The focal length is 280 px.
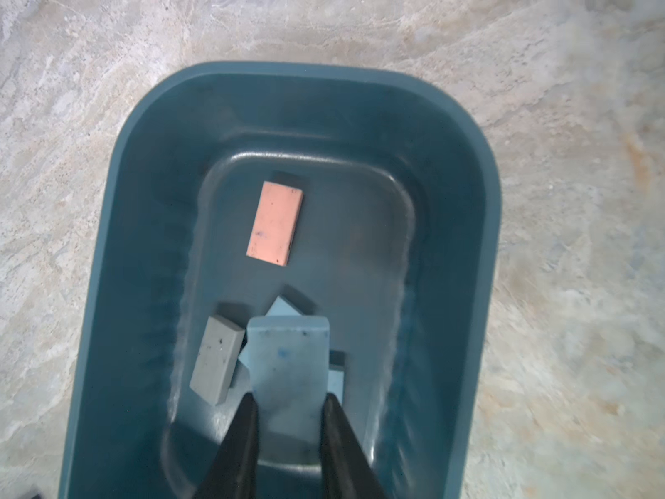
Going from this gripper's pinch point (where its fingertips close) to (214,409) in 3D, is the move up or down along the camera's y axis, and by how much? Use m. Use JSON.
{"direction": "down", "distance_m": 0.046}

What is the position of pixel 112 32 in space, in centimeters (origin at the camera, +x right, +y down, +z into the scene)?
(-16.4, -15.1, 18.6)

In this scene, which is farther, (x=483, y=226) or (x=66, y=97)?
(x=66, y=97)

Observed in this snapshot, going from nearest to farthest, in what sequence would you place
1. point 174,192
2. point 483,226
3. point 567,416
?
point 483,226 < point 174,192 < point 567,416

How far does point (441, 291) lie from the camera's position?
5.18 inches

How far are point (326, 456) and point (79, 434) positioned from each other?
0.411ft

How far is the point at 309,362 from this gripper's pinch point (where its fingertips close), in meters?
0.022

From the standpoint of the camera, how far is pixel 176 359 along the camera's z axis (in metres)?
0.172

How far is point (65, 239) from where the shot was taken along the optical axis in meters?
0.182

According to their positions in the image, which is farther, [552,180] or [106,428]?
[552,180]

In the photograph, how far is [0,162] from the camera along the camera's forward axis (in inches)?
7.28

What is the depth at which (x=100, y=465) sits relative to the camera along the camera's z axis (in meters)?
0.127

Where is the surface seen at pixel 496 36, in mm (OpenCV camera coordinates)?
(95, -117, 182)

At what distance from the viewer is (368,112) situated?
131 millimetres

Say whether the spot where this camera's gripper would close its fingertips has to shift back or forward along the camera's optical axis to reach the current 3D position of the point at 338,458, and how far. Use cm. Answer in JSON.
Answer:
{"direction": "back", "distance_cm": 2.7}

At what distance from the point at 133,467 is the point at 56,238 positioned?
0.525 feet

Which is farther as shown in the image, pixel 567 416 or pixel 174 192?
pixel 567 416

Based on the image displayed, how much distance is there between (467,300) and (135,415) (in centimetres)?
18.1

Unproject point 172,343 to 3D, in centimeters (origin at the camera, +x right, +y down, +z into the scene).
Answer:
(-10.5, 5.7, 16.9)

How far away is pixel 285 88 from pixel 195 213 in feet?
0.311

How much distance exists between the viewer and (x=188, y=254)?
6.72 inches

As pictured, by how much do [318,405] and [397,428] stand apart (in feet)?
0.292

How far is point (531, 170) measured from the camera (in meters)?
0.179

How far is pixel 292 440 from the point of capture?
0.086m

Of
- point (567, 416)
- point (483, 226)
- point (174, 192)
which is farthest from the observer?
point (567, 416)

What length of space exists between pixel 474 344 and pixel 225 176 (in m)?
0.157

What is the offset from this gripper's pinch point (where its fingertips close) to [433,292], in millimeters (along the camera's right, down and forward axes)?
(59, -32, 45)
